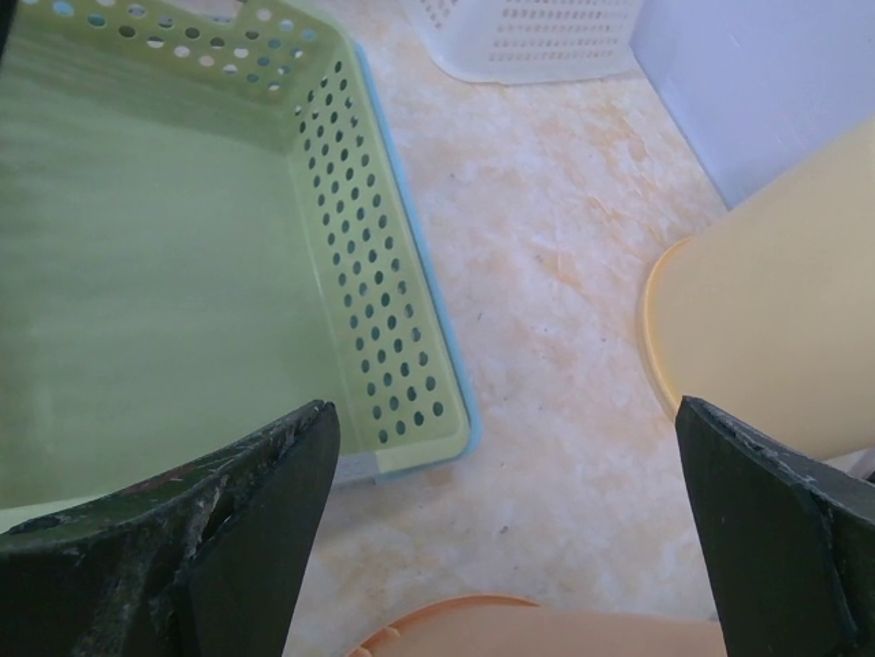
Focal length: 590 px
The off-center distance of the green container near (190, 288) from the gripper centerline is 202 mm to the left.
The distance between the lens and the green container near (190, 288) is 365 mm.
